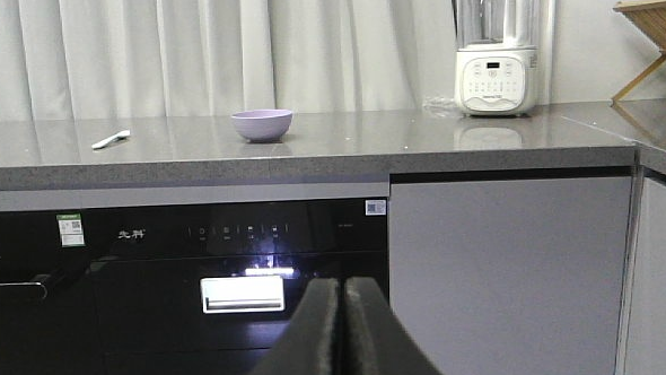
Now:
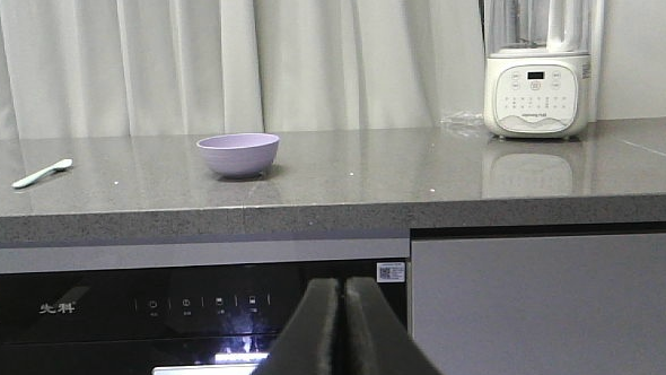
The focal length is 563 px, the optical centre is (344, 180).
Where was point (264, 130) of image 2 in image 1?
[278, 109]
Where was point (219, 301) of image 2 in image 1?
[250, 228]
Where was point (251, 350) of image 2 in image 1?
[273, 266]
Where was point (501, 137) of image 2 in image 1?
[468, 115]
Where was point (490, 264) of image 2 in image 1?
[448, 201]
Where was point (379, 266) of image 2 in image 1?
[367, 202]
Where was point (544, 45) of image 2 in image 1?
[501, 41]
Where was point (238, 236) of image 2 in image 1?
[264, 180]
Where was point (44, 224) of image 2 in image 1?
[125, 170]
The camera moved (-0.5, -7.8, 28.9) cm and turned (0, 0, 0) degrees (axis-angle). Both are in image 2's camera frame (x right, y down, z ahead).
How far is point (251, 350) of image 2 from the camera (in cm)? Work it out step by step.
Match in image 1: (273, 266)
Lens distortion: small
With the camera's turn undone = (273, 266) rotated by (0, 0, 0) degrees = (273, 266)
Disparity in y = 266 - 350 = -84 px
Pixels from centre = 266 - 180 = 86 px
Depth = (focal length · move down - pixels from centre · move ahead) / disparity = (563 · (-7.8) - 86 · 28.9) / (-84) = (-4391.4 - 2485.4) / (-84) = -6876.8 / (-84) = 81.9 cm
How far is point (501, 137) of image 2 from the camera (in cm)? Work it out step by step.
Match in image 1: (468, 115)
Lens distortion: small
With the camera's turn undone = (468, 115) rotated by (0, 0, 0) degrees = (468, 115)
Disparity in x = 468 - 501 = -33 px
Pixels from centre = 468 - 344 = 124 px
Depth = (focal length · move right - pixels from centre · move ahead) / disparity = (563 · (-0.5) - 124 · 28.9) / (-33) = (-281.5 - 3583.6) / (-33) = -3865.1 / (-33) = 117.1 cm
